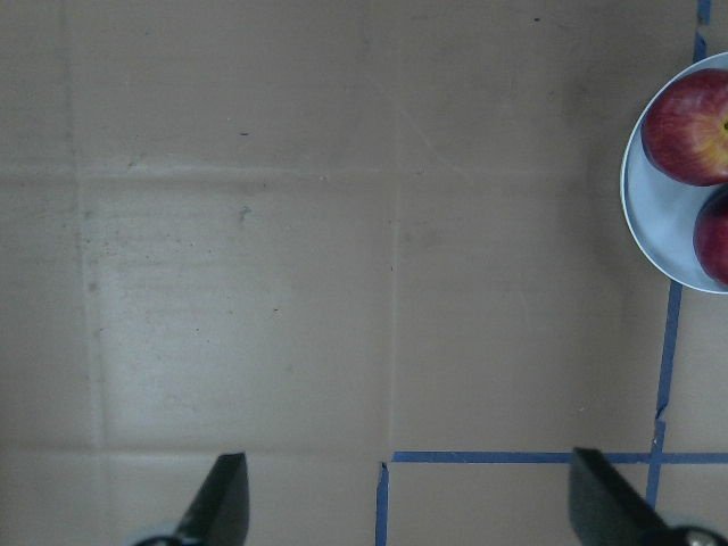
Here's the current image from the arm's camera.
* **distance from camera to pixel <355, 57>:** 39.7cm
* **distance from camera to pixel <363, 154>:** 40.9cm
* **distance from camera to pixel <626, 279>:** 42.8cm
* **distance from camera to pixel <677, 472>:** 45.6cm
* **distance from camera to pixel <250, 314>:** 42.8cm
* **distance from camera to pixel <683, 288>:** 43.0cm
